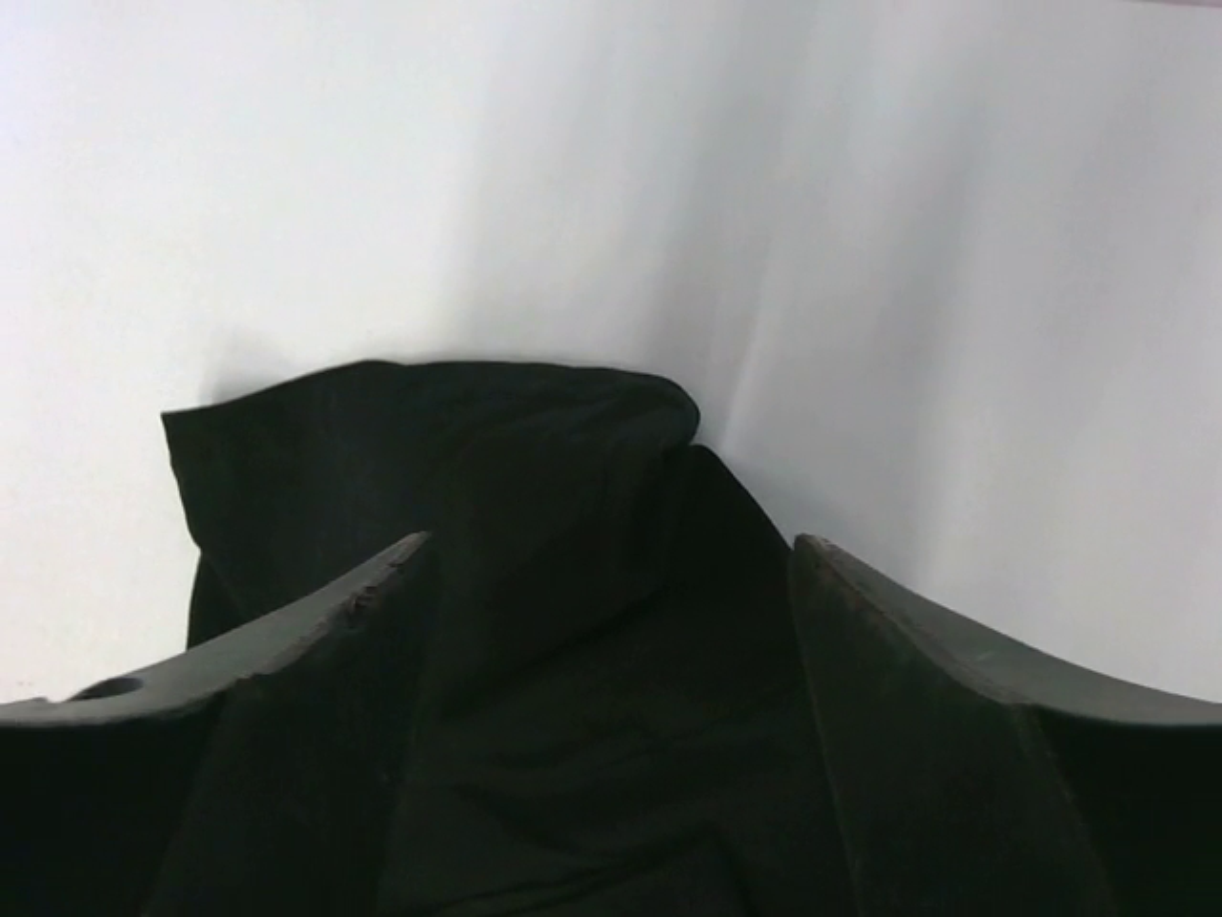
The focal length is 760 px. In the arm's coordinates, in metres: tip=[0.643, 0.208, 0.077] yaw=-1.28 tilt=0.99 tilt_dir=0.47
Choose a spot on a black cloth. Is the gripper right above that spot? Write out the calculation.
Black cloth: at (478, 497)
Spot straight below the gripper: (661, 529)
Offset right in the image ~ -0.052 m
Offset up in the image ~ 0.009 m
Image right, in the arm's axes = (cos(yaw), sin(yaw)) = (cos(-1.28), sin(-1.28)) = (0.287, -0.958)
Image up, in the arm's axes = (-sin(yaw), cos(yaw)) = (0.958, 0.287)
Move = offset right * image right + offset up * image up = -0.052 * (0.287, -0.958) + 0.009 * (0.958, 0.287) = (-0.006, 0.052) m
New position = tip + move = (0.643, 0.208) + (-0.006, 0.052) = (0.637, 0.260) m
Length of the move = sqrt((-0.006)**2 + 0.052**2) = 0.052 m
Lined up (within 0.02 m)? 0.052 >= 0.02, so no
